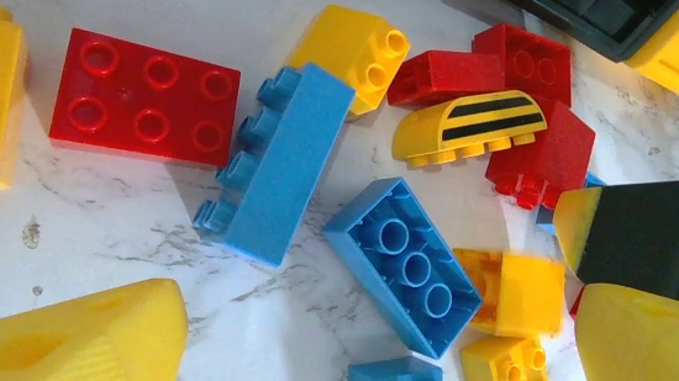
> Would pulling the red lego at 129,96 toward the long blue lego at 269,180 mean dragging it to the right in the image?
yes
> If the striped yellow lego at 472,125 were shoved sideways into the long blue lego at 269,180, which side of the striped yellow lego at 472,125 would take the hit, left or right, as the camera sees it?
left
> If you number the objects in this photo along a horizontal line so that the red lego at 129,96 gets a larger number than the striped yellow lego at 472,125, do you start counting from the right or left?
right
